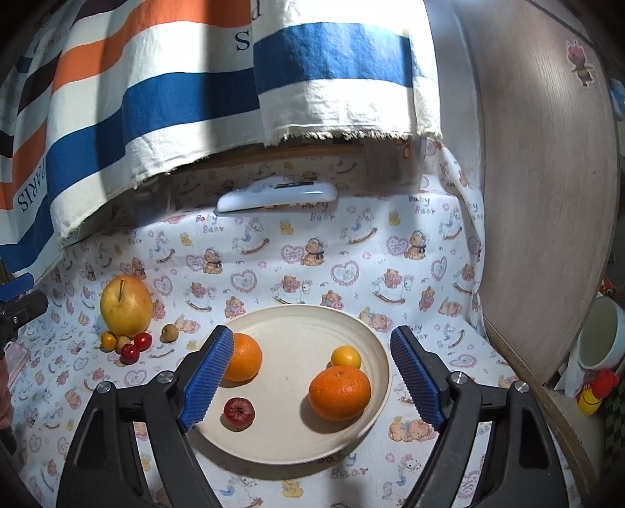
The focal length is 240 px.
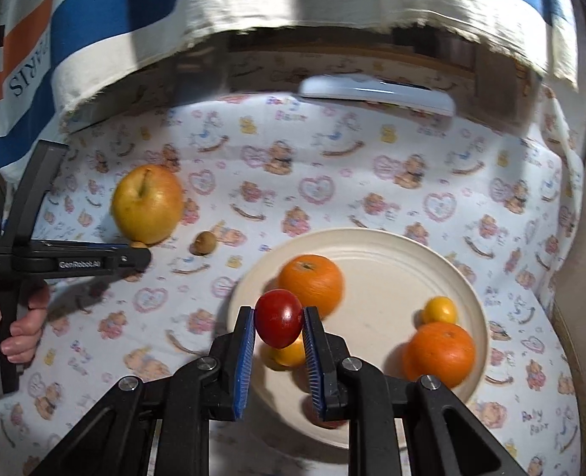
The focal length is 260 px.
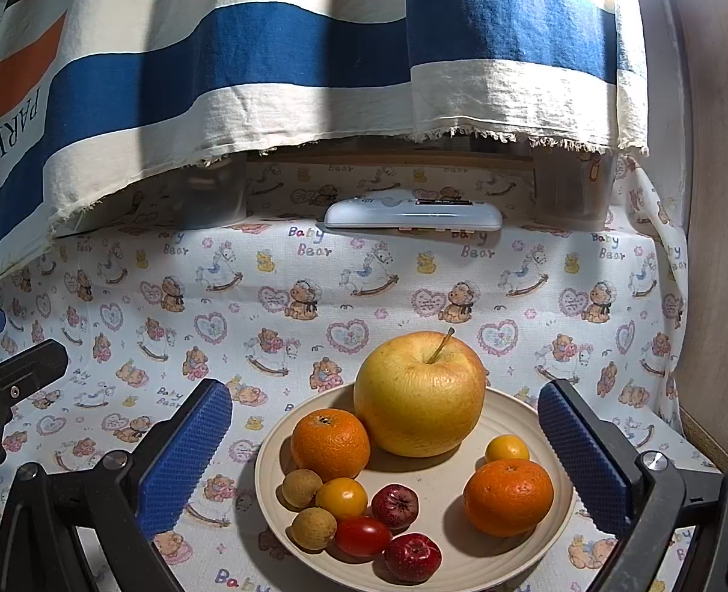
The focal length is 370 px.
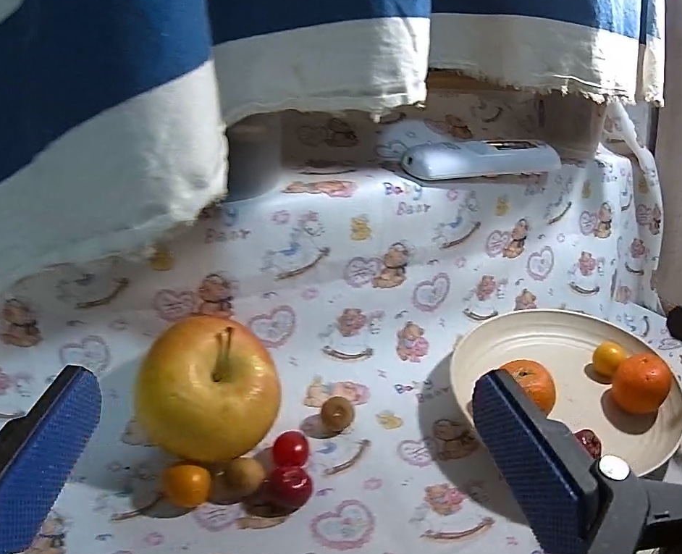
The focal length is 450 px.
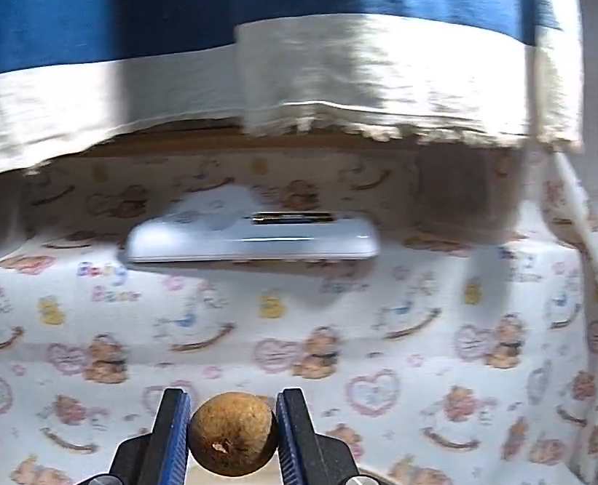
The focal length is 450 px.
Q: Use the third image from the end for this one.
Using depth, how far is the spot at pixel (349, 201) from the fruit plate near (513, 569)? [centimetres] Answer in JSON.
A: {"answer_cm": 27.5}
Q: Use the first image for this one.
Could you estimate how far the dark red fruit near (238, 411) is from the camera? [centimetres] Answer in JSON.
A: {"answer_cm": 16.0}
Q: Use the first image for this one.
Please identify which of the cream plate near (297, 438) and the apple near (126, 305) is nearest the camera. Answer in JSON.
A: {"answer": "cream plate"}
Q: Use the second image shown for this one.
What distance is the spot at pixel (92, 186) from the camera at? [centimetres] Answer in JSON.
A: {"answer_cm": 30.8}
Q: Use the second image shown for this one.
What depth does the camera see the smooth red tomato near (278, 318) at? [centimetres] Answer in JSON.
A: {"answer_cm": 10.9}
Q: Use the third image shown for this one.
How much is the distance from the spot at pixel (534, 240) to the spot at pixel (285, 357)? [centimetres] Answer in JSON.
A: {"answer_cm": 24.1}
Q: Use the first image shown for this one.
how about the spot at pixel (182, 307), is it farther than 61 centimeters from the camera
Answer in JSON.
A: {"answer": false}
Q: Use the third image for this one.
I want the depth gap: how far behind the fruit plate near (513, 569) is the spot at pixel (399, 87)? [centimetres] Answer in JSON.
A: {"answer_cm": 15.7}
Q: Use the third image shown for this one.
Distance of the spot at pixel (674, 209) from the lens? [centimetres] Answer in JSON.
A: {"answer_cm": 26.2}
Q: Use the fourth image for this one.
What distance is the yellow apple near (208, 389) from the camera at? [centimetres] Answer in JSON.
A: {"answer_cm": 22.9}
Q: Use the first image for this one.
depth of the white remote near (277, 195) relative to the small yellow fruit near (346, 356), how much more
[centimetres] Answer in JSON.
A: {"answer_cm": 4.7}
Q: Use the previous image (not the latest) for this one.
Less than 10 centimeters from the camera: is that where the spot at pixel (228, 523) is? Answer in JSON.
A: {"answer": false}
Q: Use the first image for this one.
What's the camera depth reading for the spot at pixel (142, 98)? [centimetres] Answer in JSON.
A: {"answer_cm": 15.2}
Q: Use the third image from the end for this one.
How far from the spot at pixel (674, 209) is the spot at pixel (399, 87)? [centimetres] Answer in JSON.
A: {"answer_cm": 29.6}
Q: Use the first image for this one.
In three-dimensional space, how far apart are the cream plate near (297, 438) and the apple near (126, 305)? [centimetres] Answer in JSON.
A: {"answer_cm": 26.3}
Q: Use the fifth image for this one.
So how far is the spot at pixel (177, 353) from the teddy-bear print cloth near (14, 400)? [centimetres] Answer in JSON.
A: {"answer_cm": 12.7}
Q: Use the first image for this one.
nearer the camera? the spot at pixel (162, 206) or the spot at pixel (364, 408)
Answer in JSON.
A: {"answer": "spot at pixel (364, 408)"}
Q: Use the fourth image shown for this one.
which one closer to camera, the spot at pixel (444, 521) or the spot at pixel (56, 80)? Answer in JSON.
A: {"answer": "spot at pixel (56, 80)"}
